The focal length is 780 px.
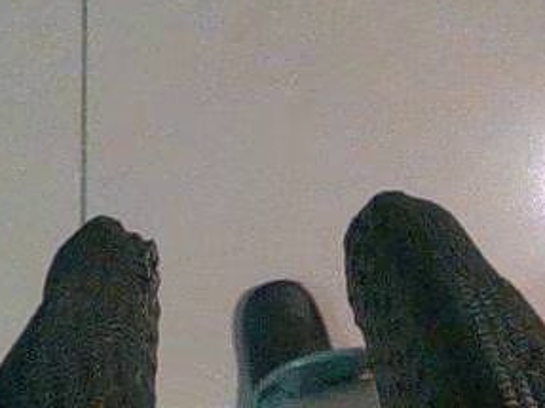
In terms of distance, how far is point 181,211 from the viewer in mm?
636

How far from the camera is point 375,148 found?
65.2 cm

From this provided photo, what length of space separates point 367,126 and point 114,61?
22.2cm

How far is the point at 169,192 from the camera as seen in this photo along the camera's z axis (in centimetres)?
63.7

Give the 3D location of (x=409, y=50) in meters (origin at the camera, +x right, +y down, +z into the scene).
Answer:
(0.115, -0.132, 0.665)

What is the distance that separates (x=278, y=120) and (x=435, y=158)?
136mm

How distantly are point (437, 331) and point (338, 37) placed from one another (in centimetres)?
60.7

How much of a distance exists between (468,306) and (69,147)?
0.59 m

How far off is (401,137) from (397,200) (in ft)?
1.86

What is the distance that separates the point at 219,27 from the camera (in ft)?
2.14

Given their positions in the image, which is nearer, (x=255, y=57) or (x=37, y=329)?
(x=37, y=329)

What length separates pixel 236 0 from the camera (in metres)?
0.66

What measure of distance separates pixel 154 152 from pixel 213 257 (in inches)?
3.97

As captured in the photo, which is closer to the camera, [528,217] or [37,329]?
[37,329]

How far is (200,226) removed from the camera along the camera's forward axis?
63.6cm

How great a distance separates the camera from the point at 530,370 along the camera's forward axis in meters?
0.07

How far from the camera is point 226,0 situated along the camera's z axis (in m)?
0.66

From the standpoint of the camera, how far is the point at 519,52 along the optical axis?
67.7 cm

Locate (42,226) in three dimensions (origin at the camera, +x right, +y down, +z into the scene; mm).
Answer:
(-190, 19, 615)

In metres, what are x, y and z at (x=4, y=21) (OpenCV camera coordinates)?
(-0.230, -0.156, 0.633)
